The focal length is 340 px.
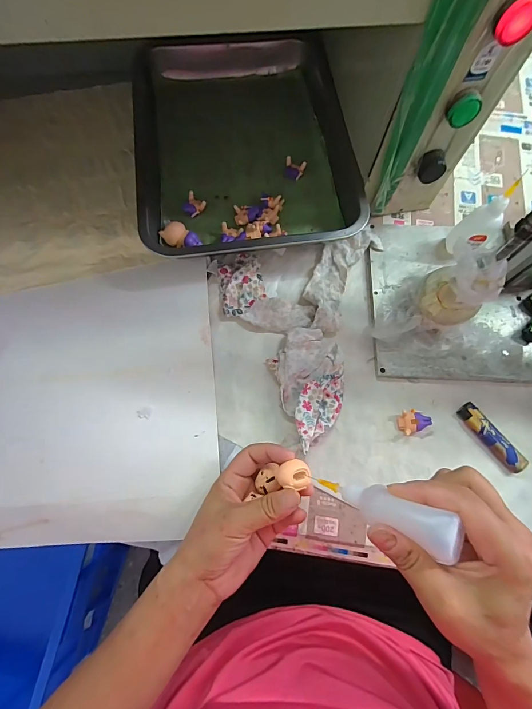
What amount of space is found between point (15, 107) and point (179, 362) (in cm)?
45.5

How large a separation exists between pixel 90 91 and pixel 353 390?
56.5cm

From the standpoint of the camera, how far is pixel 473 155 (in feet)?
1.587

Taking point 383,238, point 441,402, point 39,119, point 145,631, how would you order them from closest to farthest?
point 145,631 < point 441,402 < point 383,238 < point 39,119

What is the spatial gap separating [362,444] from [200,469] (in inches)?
6.83

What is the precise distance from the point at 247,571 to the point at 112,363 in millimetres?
254

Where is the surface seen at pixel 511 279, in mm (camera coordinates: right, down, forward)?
(292, -89, 399)

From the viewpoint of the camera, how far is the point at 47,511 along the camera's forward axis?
1.111ft

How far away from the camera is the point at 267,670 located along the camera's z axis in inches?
12.01

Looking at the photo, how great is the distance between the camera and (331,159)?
1.444 ft

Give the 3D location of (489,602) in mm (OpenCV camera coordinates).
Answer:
(133, 147, 199)

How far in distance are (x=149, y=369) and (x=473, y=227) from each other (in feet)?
1.318

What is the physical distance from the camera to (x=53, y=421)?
355mm

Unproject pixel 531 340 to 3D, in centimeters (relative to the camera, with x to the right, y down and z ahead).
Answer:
(29.9, -1.6, 37.9)

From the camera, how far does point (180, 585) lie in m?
0.267

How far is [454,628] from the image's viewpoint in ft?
0.649

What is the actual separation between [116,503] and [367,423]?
27.3 cm

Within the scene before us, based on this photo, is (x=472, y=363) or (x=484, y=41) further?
(x=472, y=363)

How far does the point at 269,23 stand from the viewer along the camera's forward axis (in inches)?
19.90

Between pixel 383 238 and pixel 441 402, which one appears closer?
pixel 441 402

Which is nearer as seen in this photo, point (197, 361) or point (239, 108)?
point (197, 361)

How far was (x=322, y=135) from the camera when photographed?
1.491 feet

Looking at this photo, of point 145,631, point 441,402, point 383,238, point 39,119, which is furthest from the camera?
point 39,119
